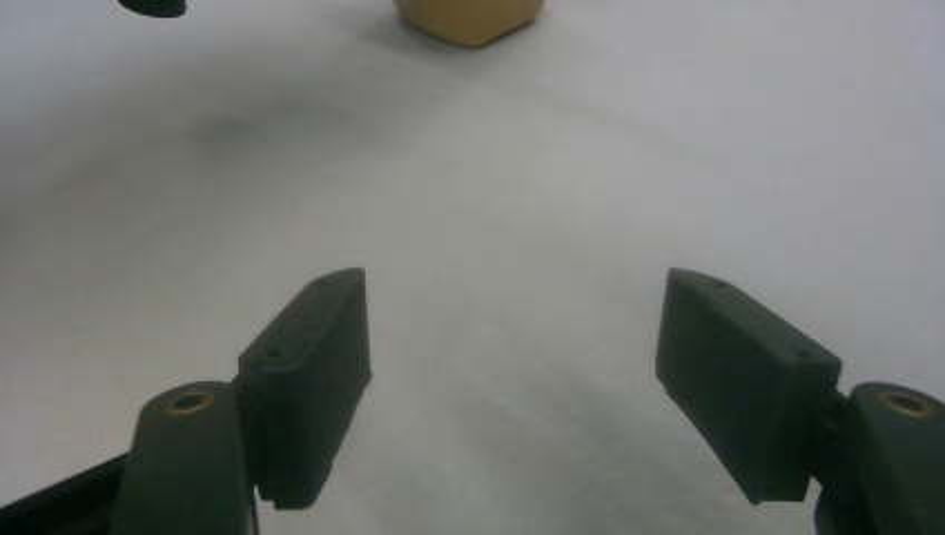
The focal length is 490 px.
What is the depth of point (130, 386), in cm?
13.9
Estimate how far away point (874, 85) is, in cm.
20.1
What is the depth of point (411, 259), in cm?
16.1
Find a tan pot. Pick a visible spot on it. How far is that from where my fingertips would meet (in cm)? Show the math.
Where the fingertips would meet: at (510, 295), depth ≈ 11.2 cm
Tan pot: at (466, 23), depth ≈ 23.2 cm
Forward = object depth − fingertip depth = 23.2 − 11.2 = 12.0 cm
Right of the fingertips ≈ -1.1 cm
Down from the fingertips ≈ -12.4 cm
Distance = √(forward² + right² + down²) = √(12.0² + (-1.1)² + (-12.4)²) = 17.3 cm
